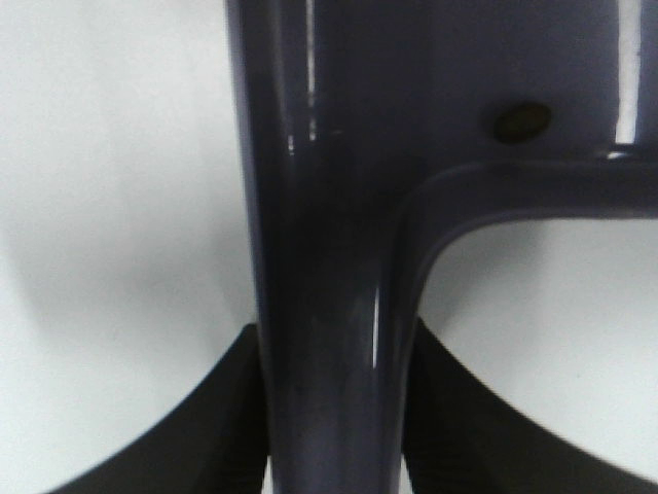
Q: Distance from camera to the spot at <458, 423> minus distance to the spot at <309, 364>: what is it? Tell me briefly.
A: -3.8 centimetres.
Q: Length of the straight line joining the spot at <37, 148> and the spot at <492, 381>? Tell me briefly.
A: Approximately 11.4 centimetres.
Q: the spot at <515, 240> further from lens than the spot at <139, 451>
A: Yes
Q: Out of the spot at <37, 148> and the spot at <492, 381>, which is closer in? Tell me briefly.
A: The spot at <37, 148>, it seems.
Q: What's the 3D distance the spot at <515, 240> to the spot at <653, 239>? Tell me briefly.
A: About 2.9 centimetres apart.
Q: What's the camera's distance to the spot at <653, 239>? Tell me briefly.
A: Maybe 10.9 centimetres.
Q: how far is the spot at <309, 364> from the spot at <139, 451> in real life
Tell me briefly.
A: Roughly 5.0 centimetres.
